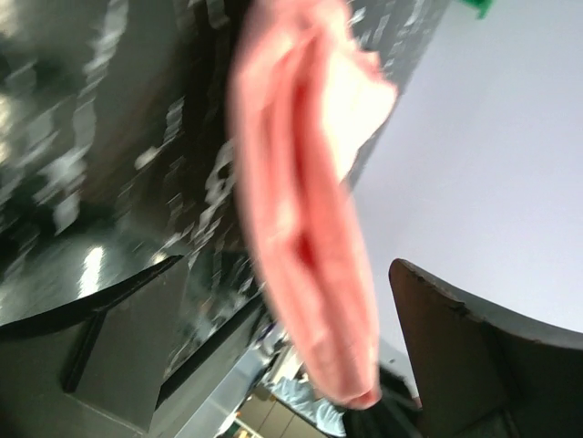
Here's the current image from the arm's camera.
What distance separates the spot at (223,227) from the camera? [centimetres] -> 22.4 centimetres
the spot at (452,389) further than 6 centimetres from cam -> yes
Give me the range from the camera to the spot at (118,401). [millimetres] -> 92 millimetres
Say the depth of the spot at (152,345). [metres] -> 0.113 metres
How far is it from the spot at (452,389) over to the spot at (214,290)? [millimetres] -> 206 millimetres
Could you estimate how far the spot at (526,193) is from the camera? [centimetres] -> 68.3 centimetres
